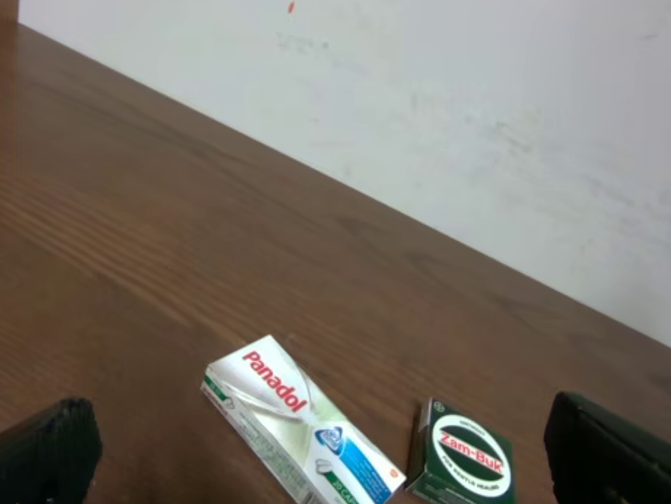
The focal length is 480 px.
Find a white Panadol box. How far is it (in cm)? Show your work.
Position in the image: (339, 476)
Edge pixels: (266, 464), (330, 402)
Apparent span = √((330 − 266)² + (464 − 402)²) = 89 px
Physical span ≈ 4.9 cm
Distance = focal length × physical span / apparent span = 480 × 4.9 / 89 = 26.4 cm
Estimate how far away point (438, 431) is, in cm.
30.4
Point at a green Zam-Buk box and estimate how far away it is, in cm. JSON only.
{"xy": [461, 478], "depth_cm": 28.0}
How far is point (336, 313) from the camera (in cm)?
40.1
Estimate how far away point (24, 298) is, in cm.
29.6
